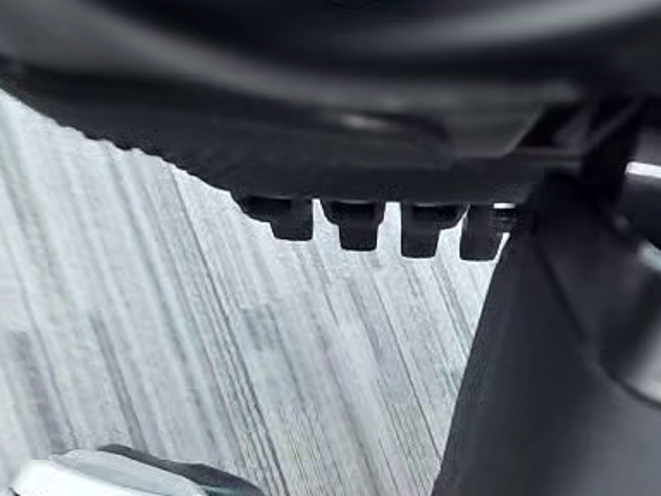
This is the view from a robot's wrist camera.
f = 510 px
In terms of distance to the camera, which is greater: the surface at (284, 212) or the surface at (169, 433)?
surface at (169, 433)
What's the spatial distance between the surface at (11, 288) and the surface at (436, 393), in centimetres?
47.1
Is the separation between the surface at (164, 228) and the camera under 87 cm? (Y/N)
Y
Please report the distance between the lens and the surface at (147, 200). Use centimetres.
61.3
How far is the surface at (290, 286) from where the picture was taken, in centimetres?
61.0
